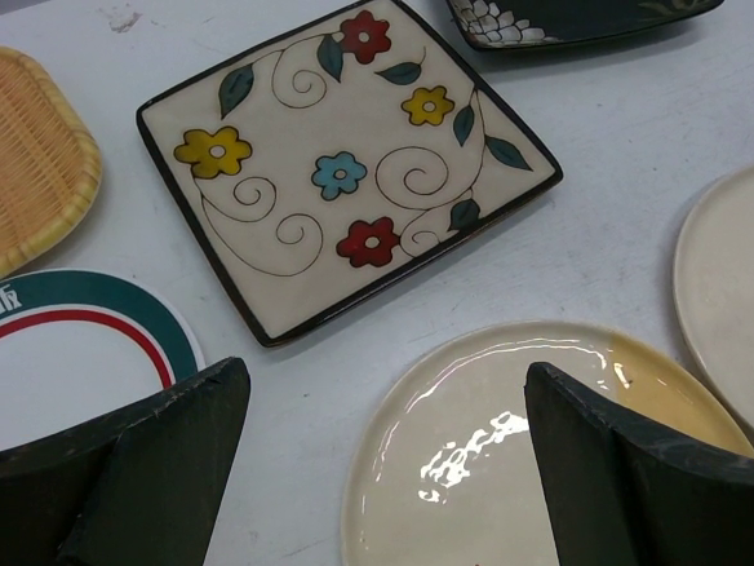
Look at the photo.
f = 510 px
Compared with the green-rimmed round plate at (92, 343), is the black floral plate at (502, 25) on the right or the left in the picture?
right
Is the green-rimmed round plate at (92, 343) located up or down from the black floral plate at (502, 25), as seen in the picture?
down
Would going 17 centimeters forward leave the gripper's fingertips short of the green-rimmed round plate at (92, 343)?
nope
